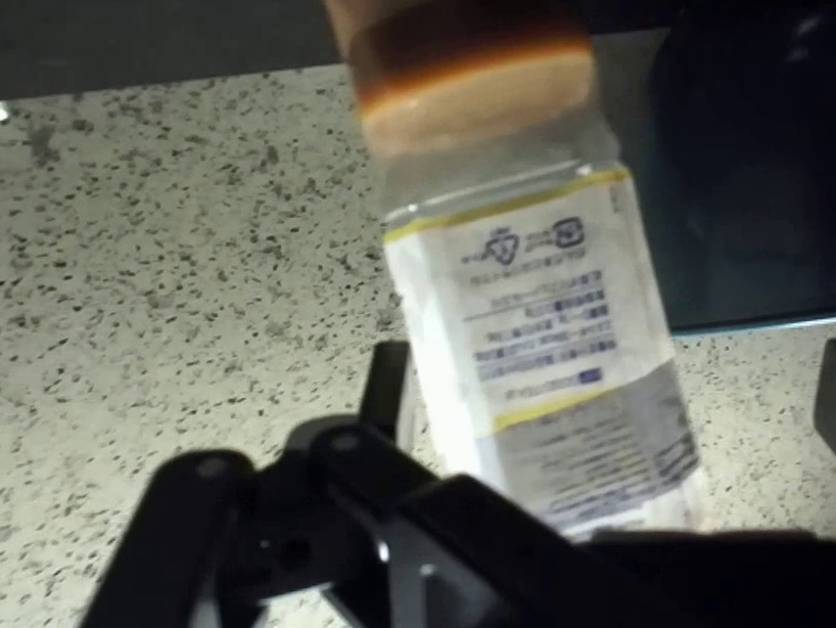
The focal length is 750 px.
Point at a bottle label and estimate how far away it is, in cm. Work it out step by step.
Position in the image: (522, 274)
Opposite edges: (505, 203), (584, 525)
Size in pixels = sqrt((584 - 505)**2 + (525 - 203)**2) = 332 px
Real size ~ 6.1 cm
Distance = focal length * real size / size in pixels = 750 * 6.1 / 332 = 13.8 cm
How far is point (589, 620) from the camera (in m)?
0.072
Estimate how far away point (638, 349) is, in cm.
14.0
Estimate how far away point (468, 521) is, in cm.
9.0
